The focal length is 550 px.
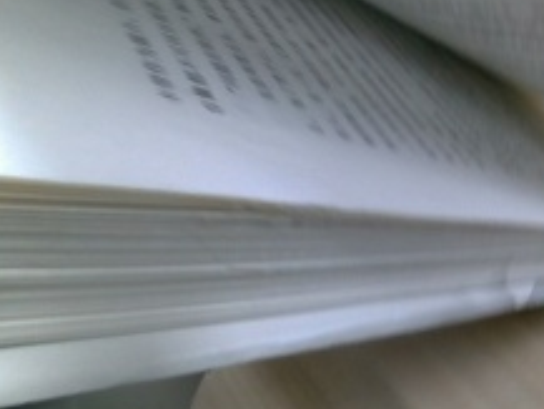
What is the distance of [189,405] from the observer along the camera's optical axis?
13.6 cm

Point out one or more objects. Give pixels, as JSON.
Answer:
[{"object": "flat page block", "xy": [199, 259]}]

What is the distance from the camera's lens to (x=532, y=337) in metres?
0.153

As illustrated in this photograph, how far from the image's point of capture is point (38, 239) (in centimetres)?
5.9

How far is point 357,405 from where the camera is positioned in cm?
13.8

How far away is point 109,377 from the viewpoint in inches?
2.51

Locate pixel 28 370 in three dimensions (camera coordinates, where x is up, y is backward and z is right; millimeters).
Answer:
(-17, -60, -25)

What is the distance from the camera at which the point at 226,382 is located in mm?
140

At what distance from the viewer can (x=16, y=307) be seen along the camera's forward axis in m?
0.058

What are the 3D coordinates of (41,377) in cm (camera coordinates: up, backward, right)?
(-1.8, -6.0, -2.4)

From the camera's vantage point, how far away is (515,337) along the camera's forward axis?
15.3cm
